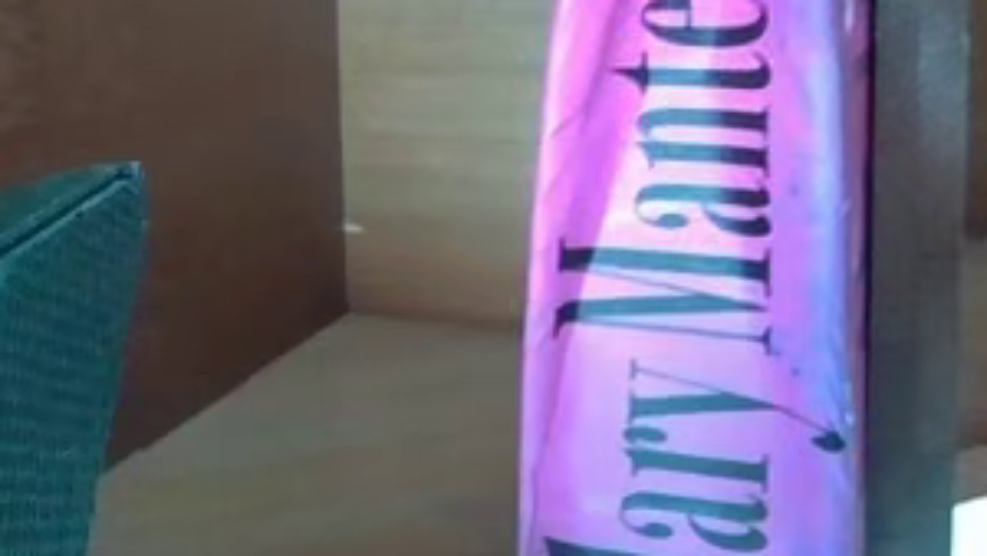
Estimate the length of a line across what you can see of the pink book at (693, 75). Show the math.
Real size ≈ 2.4 cm
Endpoints: (549, 74), (868, 77)
Size in the image = √((868 - 549)² + (77 - 74)²) = 319 px
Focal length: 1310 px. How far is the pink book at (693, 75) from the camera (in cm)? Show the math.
Distance = focal length × real size / size in the image = 1310 × 2.4 / 319 = 9.9 cm
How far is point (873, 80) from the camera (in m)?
0.10
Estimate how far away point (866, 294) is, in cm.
10.3
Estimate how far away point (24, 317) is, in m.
0.08
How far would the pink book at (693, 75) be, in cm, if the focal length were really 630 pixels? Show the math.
Distance = focal length × real size / size in the image = 630 × 2.4 / 319 = 4.7 cm
